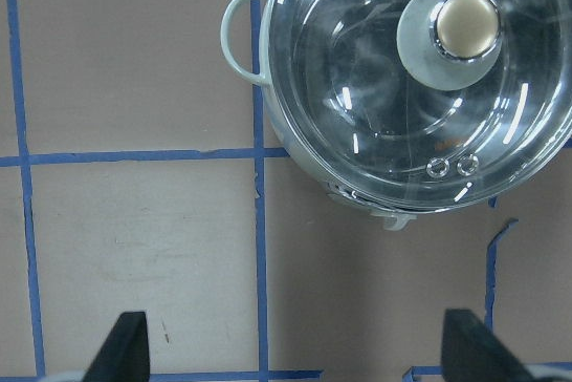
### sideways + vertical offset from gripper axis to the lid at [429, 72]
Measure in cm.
The alignment correction needed for the lid at [429, 72] in gripper coordinates is 9.3 cm to the right and 8.9 cm up.

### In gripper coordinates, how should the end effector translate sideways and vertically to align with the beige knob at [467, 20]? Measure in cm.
Aligning the claw with the beige knob at [467, 20] in gripper coordinates takes 10.9 cm to the right and 11.8 cm up.

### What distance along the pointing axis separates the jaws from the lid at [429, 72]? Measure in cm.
17.8 cm forward.

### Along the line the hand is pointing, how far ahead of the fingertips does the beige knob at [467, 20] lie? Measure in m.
About 0.162 m.

